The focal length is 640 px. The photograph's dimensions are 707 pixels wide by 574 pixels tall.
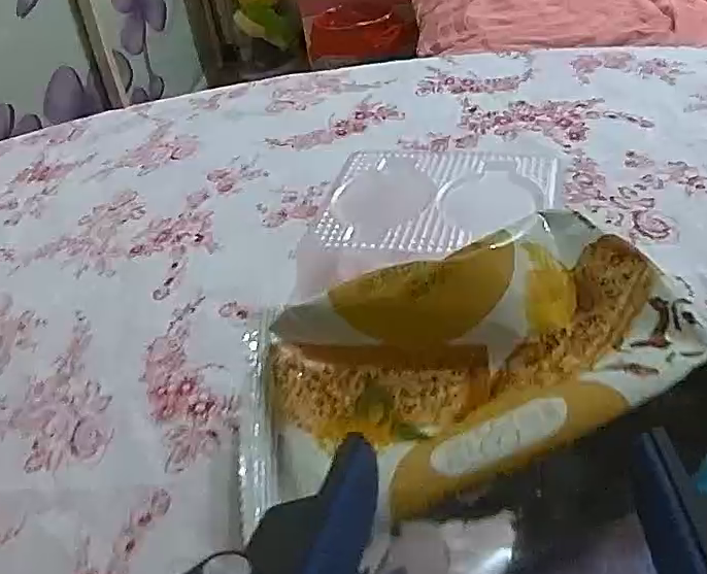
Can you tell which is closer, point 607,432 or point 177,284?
point 607,432

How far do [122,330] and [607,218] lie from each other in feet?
0.625

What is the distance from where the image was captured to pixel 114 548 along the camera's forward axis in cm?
16.7

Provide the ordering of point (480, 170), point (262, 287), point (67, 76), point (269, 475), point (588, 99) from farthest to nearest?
point (67, 76) > point (588, 99) > point (262, 287) > point (480, 170) > point (269, 475)

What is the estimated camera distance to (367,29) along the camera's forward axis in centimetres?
173.3

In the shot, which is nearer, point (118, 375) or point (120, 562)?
point (120, 562)

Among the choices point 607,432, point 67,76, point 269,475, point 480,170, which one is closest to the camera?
point 607,432

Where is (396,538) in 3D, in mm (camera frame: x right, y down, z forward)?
(7, 50, 121)

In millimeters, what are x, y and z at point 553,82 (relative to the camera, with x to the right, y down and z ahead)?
(103, -110, 314)

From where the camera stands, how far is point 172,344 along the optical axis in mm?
222

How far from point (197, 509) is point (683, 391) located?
5.24 inches

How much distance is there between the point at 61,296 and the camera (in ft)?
0.851

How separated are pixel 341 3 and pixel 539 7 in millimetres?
949

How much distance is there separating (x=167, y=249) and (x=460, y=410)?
6.64 inches

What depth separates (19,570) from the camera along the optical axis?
166mm

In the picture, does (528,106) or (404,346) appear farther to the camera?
(528,106)

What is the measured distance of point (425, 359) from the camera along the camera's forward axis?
15.4 cm

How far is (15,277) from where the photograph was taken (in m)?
0.279

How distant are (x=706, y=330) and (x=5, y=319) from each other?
0.272 metres

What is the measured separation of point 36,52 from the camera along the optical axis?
126.7 centimetres

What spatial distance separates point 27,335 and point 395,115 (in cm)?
20.3

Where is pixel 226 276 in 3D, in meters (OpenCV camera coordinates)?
(-0.050, -0.004, 0.244)

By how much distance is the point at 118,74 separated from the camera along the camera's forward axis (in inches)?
61.84
